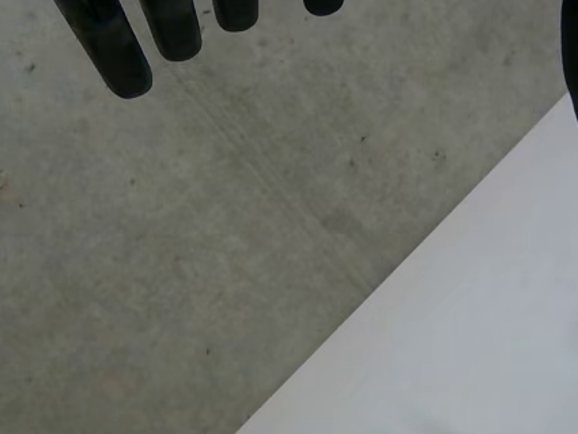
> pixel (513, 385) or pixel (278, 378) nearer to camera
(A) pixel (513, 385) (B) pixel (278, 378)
A
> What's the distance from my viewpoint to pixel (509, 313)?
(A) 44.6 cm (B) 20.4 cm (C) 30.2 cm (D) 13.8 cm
A
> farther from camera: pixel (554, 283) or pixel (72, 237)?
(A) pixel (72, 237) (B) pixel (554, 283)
A
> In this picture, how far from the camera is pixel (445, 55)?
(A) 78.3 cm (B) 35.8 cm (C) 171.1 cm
A
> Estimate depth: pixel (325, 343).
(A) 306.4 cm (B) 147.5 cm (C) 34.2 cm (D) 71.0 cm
D
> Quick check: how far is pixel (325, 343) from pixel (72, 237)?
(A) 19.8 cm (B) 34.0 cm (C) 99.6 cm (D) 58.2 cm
B
